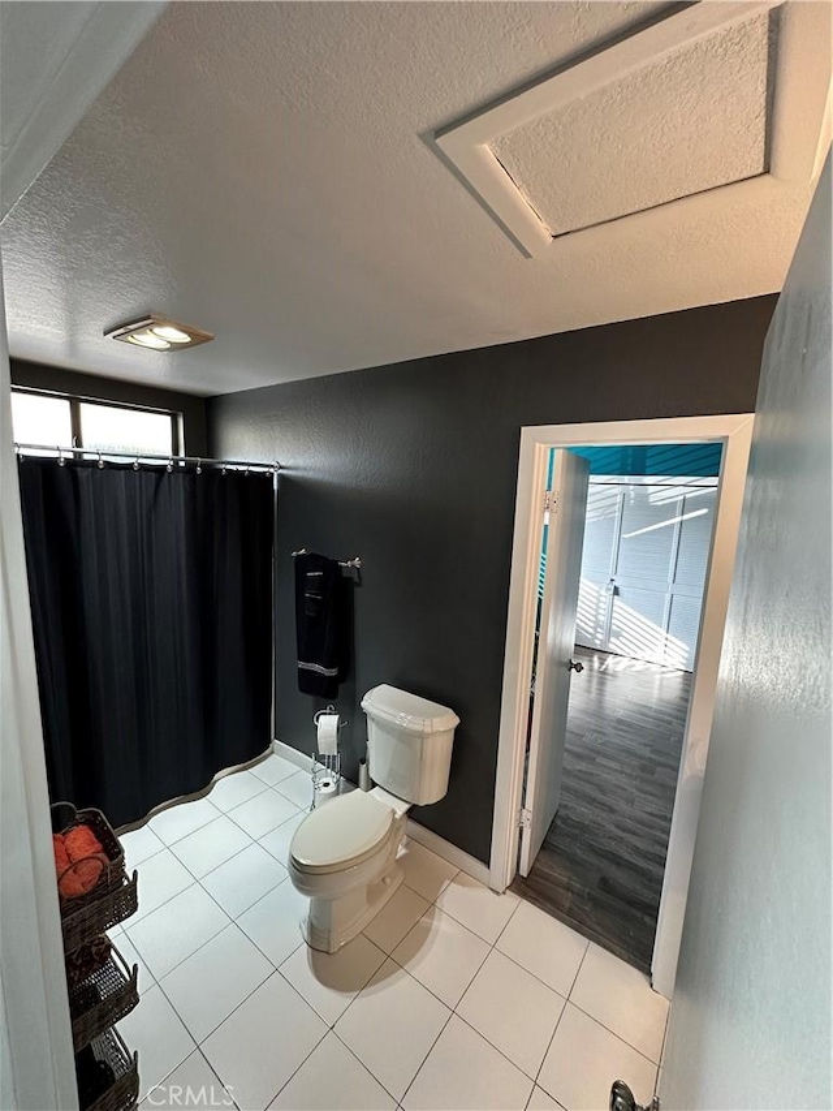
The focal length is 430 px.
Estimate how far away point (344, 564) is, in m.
2.234
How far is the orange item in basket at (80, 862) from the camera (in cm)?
106.0
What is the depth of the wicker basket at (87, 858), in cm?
114.7
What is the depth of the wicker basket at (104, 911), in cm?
101.2
